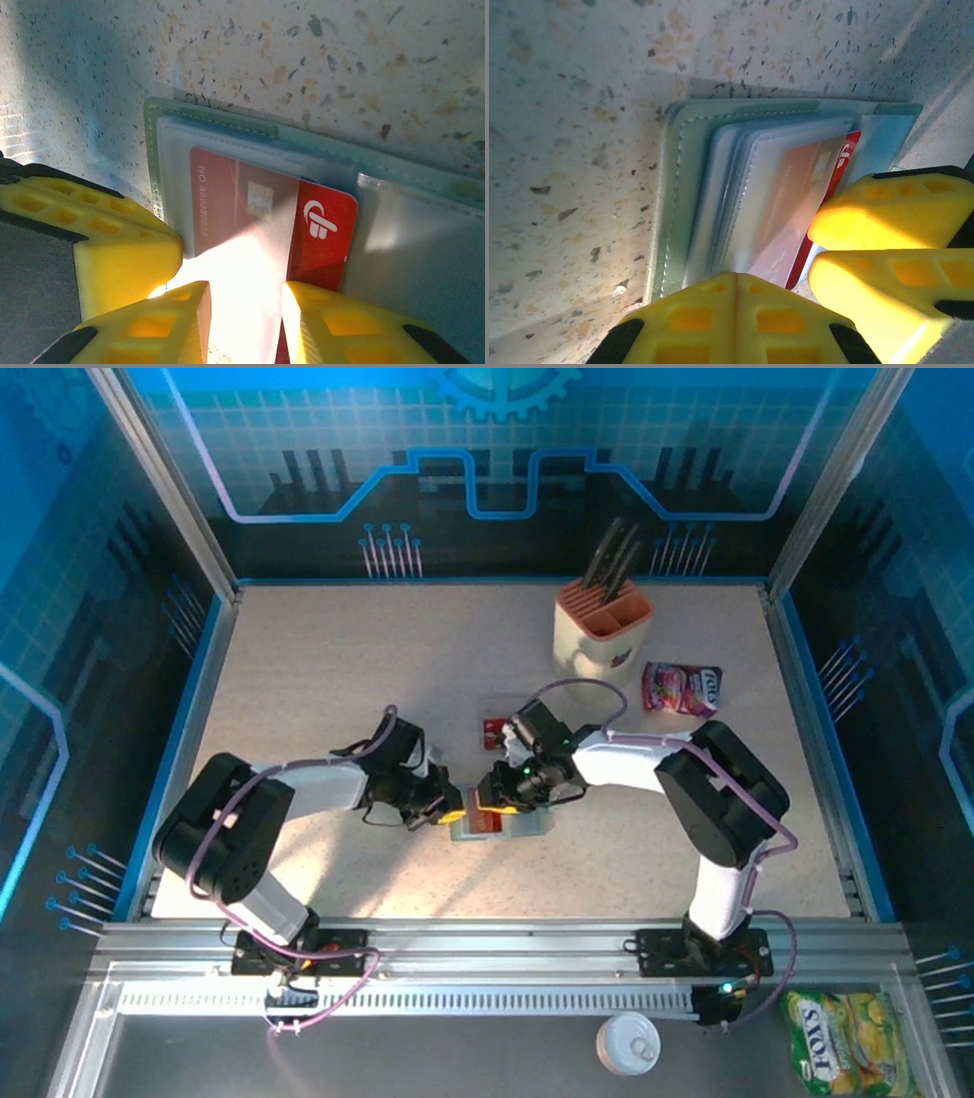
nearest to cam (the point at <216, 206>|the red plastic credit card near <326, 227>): the red plastic credit card near <326, 227>
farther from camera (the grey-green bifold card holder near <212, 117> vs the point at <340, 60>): the grey-green bifold card holder near <212, 117>
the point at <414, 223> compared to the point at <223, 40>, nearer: the point at <414, 223>
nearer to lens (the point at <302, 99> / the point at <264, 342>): the point at <302, 99>
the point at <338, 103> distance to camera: 2.8 inches
